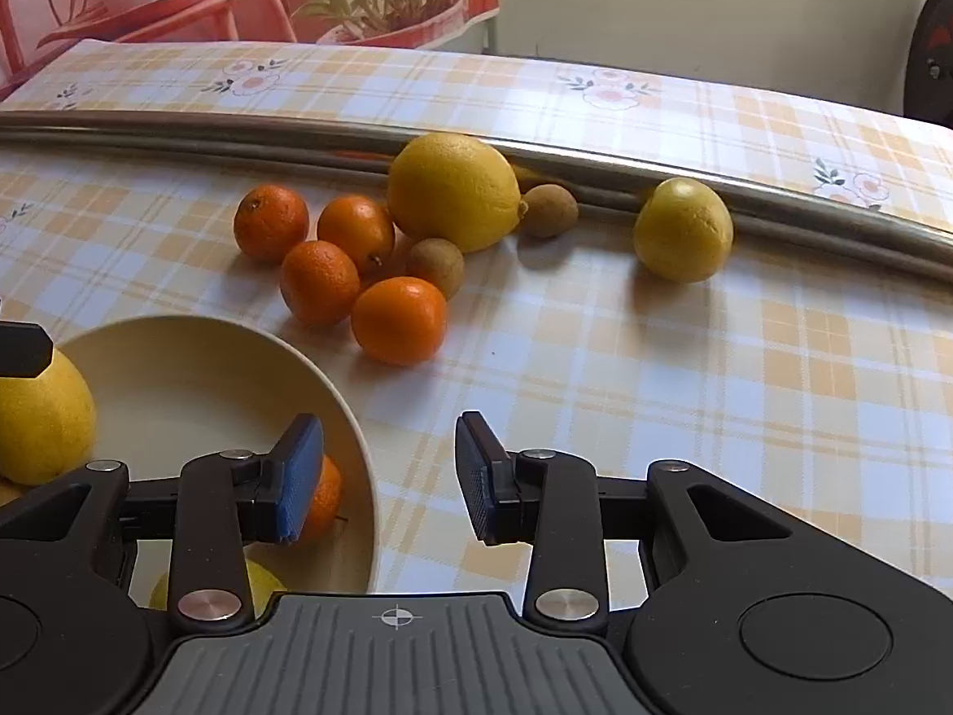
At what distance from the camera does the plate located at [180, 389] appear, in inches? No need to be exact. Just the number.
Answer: 10
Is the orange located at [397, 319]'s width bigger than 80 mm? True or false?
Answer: false
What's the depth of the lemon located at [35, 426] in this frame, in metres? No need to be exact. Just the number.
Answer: 0.20
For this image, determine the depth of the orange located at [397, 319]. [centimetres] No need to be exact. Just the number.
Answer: 24
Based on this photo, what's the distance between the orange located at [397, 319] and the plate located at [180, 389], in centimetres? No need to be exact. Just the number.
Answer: 10
